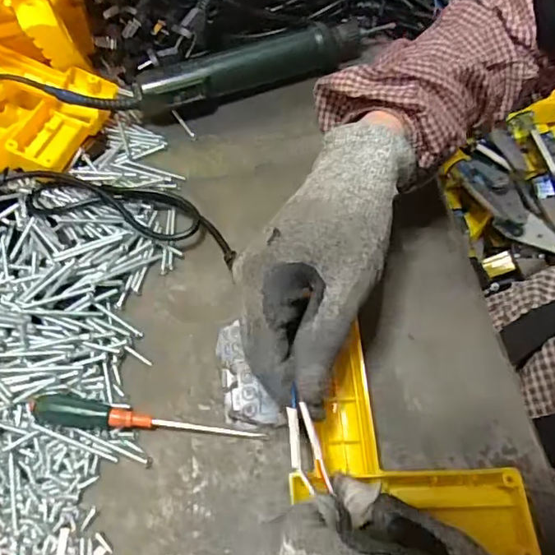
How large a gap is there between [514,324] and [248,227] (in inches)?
10.22

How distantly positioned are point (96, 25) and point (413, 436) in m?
0.48

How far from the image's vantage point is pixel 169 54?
48.6 cm

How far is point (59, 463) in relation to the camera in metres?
0.34

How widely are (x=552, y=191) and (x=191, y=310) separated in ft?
3.15

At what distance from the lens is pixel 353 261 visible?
0.27 metres

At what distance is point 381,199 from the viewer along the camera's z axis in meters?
0.28

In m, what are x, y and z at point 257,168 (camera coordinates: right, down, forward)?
(-0.017, -0.093, 0.445)

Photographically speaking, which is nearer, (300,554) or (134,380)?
(300,554)

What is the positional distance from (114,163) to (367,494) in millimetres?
323

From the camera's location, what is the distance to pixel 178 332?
1.246 ft

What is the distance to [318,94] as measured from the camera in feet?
1.12

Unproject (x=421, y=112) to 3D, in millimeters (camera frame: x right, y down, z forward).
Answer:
(80, -93, 294)

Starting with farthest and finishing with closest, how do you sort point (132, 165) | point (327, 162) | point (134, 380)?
point (132, 165)
point (134, 380)
point (327, 162)

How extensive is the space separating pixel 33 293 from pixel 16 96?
221 millimetres

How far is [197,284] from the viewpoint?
39.5 cm

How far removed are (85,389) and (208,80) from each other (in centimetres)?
27.4

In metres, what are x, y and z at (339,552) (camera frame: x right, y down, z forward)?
(0.022, 0.101, 0.218)

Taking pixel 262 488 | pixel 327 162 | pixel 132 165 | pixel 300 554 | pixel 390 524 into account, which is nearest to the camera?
pixel 300 554

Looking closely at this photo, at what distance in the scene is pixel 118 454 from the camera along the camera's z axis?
0.34 meters

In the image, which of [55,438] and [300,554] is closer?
[300,554]

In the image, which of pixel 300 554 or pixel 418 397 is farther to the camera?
pixel 418 397

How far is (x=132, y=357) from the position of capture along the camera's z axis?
14.50 inches
